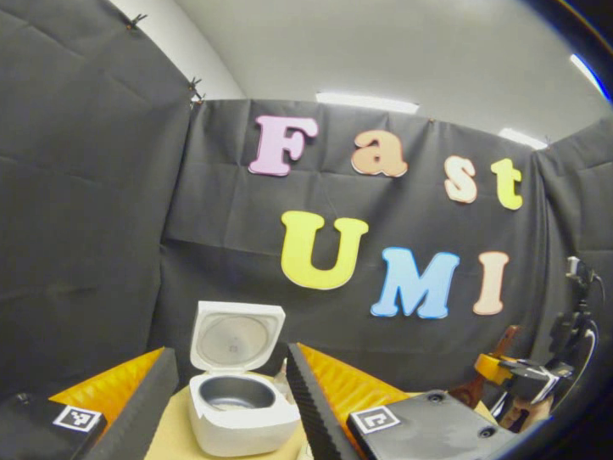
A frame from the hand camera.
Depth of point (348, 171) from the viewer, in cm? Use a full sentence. The z-distance from the camera to point (348, 171) is 117.3 cm.
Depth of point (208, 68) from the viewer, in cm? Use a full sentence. The z-distance from the camera to point (208, 68) is 223.1 cm.
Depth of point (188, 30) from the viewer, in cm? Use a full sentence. The z-distance from the camera to point (188, 30) is 174.4 cm.
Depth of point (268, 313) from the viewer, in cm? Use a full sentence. The z-distance from the camera to point (268, 313) is 72.6 cm.
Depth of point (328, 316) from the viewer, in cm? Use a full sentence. The z-distance from the camera to point (328, 316) is 106.7 cm.
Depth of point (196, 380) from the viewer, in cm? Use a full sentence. The z-distance from the camera to point (196, 380) is 62.5 cm.
